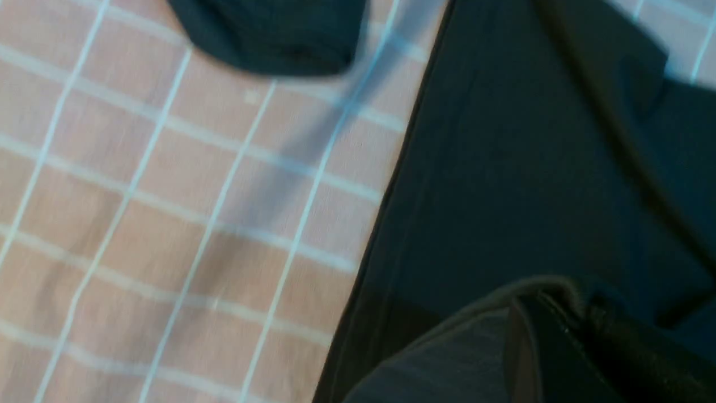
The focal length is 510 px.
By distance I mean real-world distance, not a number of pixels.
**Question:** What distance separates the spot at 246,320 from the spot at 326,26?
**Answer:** roughly 0.159 m

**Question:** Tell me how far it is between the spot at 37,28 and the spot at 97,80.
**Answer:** roughly 0.040 m

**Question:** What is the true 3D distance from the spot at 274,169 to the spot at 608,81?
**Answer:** roughly 0.195 m

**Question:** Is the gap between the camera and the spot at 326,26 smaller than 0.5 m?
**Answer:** yep

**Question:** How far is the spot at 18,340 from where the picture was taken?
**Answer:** roughly 0.259 m

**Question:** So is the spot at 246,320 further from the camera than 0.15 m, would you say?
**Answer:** yep

